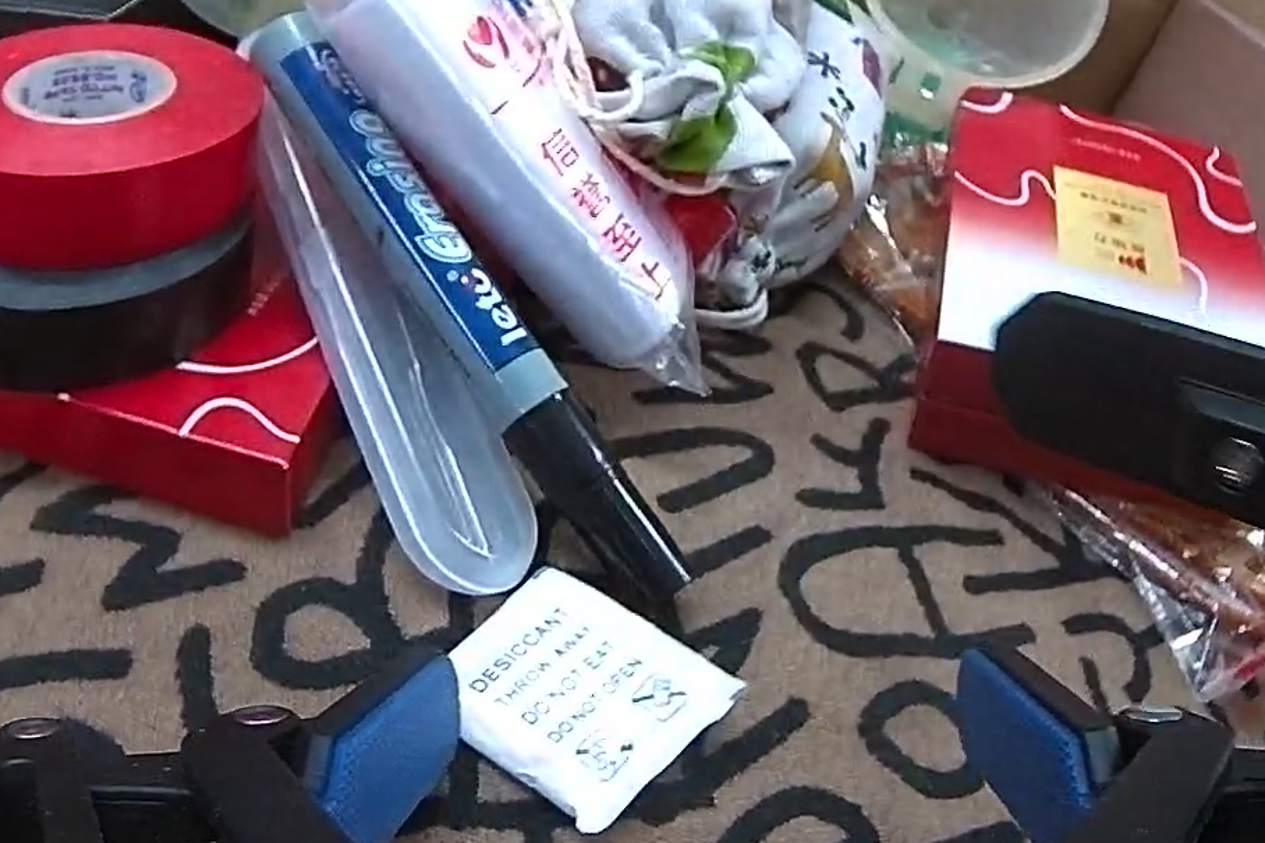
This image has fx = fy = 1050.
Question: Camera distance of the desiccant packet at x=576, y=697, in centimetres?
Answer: ~17.1 centimetres

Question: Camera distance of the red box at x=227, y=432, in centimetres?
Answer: ~16.9 centimetres

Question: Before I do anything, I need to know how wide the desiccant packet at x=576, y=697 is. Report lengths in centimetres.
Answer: ~4.0 centimetres

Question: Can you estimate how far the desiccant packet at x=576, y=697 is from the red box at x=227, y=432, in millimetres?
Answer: ~76 millimetres

